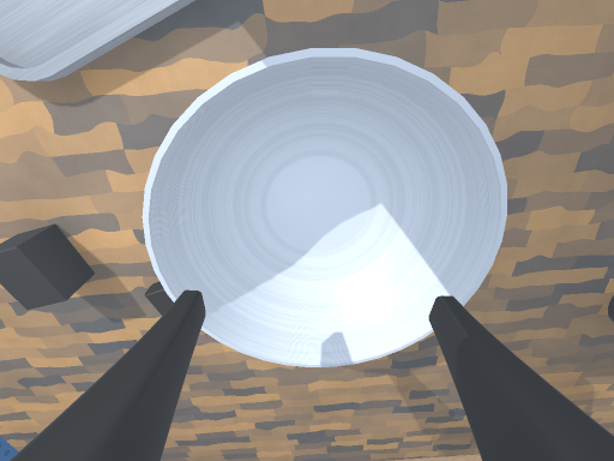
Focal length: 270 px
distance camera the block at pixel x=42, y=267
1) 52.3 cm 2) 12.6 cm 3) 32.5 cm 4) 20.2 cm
4) 20.2 cm
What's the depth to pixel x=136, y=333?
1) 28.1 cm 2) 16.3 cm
1) 28.1 cm
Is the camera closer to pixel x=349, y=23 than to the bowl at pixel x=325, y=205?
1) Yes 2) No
1) Yes
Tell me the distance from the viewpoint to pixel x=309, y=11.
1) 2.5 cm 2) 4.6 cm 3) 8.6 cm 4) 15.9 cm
4) 15.9 cm
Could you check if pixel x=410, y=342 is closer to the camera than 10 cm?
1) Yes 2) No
2) No
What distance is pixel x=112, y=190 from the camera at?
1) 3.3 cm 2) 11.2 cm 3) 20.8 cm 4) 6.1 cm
3) 20.8 cm
